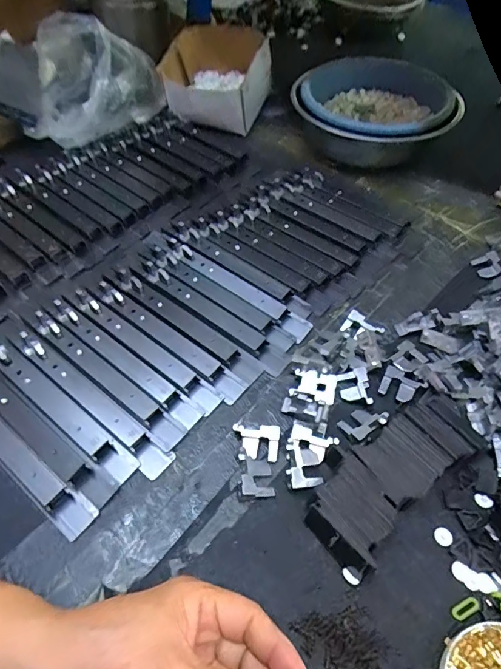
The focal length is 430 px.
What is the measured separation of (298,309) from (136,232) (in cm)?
21.4

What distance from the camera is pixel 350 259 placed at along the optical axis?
472mm

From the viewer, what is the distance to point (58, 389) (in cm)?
36.0

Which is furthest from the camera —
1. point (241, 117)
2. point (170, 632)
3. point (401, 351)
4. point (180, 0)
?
point (180, 0)

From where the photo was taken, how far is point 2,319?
41.3 cm

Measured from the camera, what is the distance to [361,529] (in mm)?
291

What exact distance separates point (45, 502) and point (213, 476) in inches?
4.65

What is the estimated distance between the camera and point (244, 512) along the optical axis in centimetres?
31.4

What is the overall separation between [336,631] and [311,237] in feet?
1.223

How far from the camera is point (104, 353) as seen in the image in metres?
0.379

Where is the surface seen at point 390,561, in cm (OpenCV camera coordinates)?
(9.6, 15.6, 29.7)

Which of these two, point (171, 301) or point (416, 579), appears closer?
point (416, 579)

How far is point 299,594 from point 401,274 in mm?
336

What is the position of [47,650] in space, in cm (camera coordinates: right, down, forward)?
(-9.5, 14.7, 20.2)

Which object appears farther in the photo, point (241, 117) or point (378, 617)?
point (241, 117)

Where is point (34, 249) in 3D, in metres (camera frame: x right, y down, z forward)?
(-0.232, -0.092, 0.466)

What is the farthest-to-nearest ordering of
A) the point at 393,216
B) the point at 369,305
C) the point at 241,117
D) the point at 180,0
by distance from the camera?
the point at 180,0
the point at 241,117
the point at 393,216
the point at 369,305

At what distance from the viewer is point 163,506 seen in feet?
1.030

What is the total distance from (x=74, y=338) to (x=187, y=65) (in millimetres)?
499

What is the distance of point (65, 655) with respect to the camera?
0.655 ft

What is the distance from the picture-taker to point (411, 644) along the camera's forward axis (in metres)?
0.268

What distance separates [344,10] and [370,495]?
939 millimetres

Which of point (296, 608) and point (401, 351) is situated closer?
point (296, 608)
